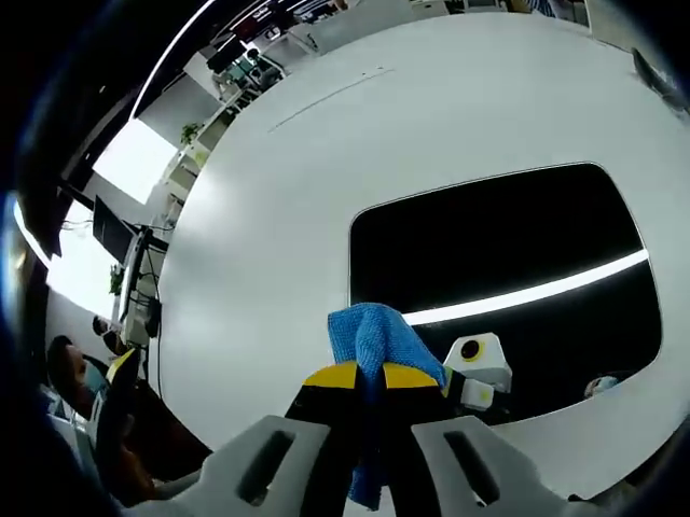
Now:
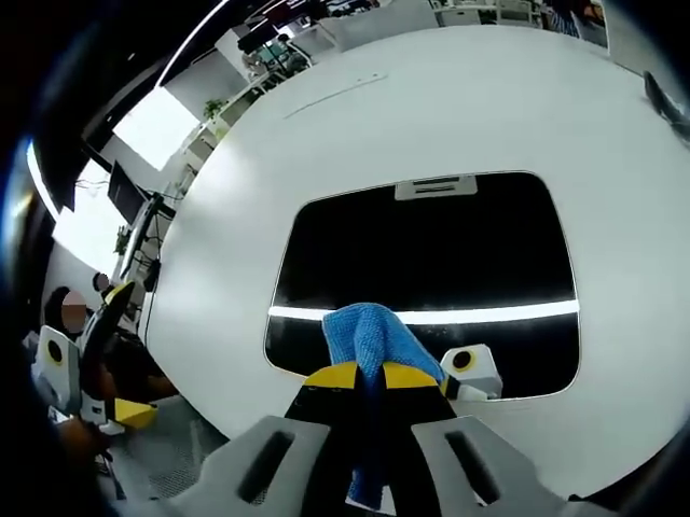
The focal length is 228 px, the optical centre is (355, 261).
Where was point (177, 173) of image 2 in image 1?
[162, 205]
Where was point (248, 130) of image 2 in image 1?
[232, 149]
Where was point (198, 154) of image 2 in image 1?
[180, 182]
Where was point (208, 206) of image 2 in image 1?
[200, 234]
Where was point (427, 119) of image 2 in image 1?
[460, 108]
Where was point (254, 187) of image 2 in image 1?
[262, 205]
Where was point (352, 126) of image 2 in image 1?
[371, 122]
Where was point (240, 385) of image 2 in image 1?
hidden
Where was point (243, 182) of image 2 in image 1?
[244, 201]
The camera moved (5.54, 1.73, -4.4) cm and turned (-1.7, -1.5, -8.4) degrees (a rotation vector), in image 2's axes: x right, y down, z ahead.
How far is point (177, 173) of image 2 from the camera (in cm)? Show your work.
Match in image 1: (162, 205)
Lens distortion: too large to triangulate
Depth ≈ 287.6 cm
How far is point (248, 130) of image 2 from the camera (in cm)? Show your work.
Match in image 1: (232, 149)
Lens distortion: too large to triangulate
Depth ≈ 55.0 cm
